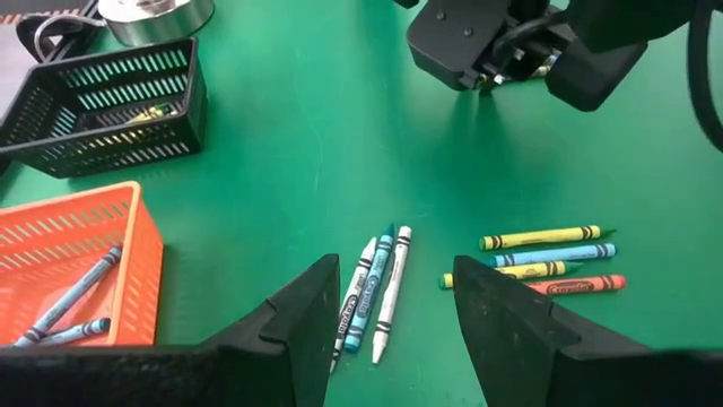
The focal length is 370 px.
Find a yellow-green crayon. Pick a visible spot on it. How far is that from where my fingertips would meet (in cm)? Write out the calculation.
Where the fingertips would meet: at (398, 271), depth ≈ 11.0 cm
Yellow-green crayon: at (585, 232), depth ≈ 24.5 cm
Forward = object depth − fingertip depth = 24.5 − 11.0 = 13.5 cm
Right of the fingertips ≈ 13.9 cm
Down from the fingertips ≈ -0.2 cm
Distance = √(forward² + right² + down²) = √(13.5² + 13.9² + (-0.2)²) = 19.4 cm
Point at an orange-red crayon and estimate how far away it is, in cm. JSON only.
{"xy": [603, 283], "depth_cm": 22.6}
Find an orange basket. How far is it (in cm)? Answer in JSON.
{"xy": [61, 231], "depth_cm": 25.1}
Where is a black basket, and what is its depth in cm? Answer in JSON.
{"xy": [106, 113], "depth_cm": 36.2}
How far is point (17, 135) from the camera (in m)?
0.30
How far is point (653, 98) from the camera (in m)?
0.31
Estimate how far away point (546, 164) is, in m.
0.29
